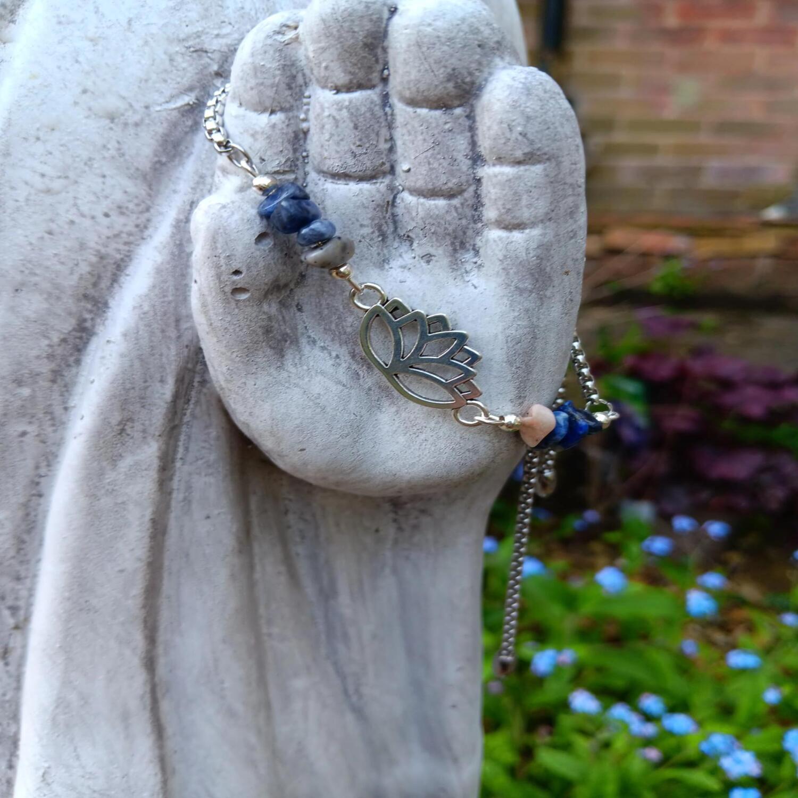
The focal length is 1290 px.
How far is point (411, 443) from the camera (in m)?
0.20
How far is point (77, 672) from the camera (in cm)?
20.0
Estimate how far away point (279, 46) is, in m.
0.18
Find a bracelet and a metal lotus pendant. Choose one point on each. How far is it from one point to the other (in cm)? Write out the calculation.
Bracelet: pixel (423, 362), depth: about 19.1 cm
Metal lotus pendant: pixel (422, 355), depth: about 19.2 cm
Gap across the image: about 0.1 cm
Depth gap = 19.2 - 19.1 = 0.1 cm
Straight-line distance = sqrt(gap across the image^2 + depth gap^2) = sqrt(0.1^2 + 0.1^2) = 0.1 cm
